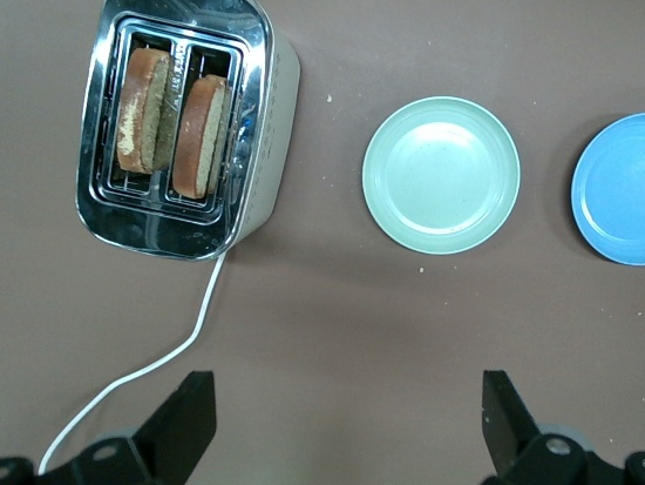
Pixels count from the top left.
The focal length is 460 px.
Ranked by vertical place in the image, with rank 1 nearest the top edge, which of the bread slice at (202, 114) or the toaster at (215, 32) has the lower-numbered rank? Answer: the toaster
A caption banner slides in from one edge of the photo. From which edge, bottom or top, must it come to cover the toaster at (215, 32) before the bread slice at (202, 114)? Answer: top
As a diptych made by cutting this image in two, which panel omits the bread slice at (202, 114), right or left? Answer: right
